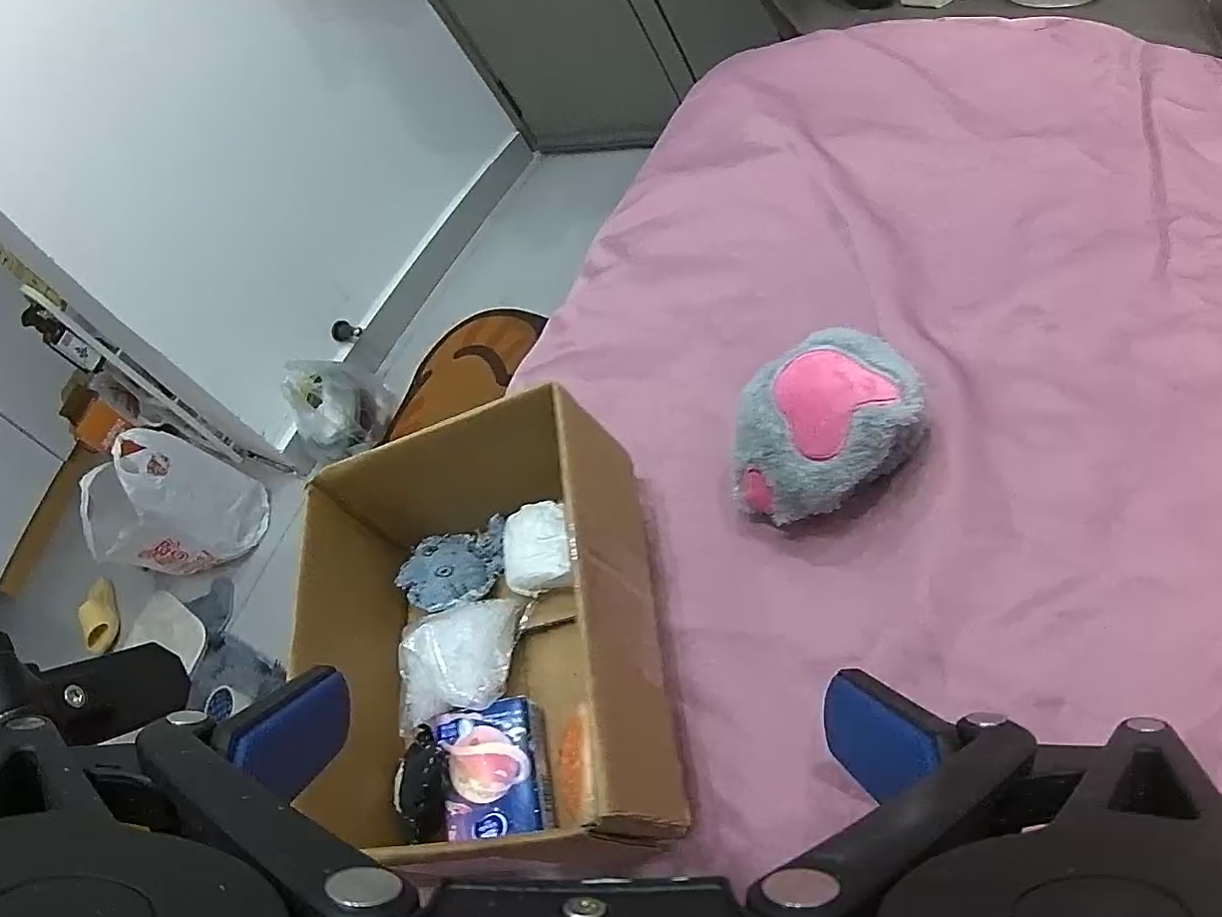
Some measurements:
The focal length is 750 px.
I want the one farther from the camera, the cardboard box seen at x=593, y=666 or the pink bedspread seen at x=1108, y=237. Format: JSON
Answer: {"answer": "pink bedspread"}
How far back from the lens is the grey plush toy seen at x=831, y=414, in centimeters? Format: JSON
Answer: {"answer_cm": 29.2}
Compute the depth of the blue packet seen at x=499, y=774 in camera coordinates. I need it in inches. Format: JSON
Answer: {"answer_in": 12.5}
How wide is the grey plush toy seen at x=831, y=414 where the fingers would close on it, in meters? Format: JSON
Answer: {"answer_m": 0.063}
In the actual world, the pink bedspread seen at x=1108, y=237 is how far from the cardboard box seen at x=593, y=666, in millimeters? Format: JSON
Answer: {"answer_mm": 356}
